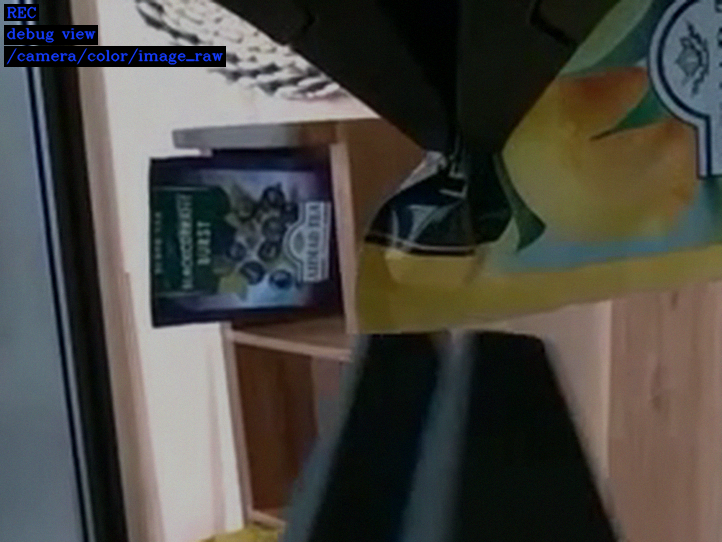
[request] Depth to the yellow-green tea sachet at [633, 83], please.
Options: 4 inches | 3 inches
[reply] 4 inches
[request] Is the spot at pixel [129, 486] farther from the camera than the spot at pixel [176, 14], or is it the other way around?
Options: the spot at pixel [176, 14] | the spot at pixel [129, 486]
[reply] the spot at pixel [129, 486]
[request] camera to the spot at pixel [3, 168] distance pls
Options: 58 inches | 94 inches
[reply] 94 inches
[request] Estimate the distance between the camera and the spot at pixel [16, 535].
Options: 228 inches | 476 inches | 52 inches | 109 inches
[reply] 109 inches
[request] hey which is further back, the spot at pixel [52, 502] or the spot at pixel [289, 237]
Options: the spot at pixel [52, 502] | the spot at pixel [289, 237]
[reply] the spot at pixel [52, 502]
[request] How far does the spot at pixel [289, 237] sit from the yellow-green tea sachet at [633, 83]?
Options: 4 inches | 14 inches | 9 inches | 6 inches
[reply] 9 inches
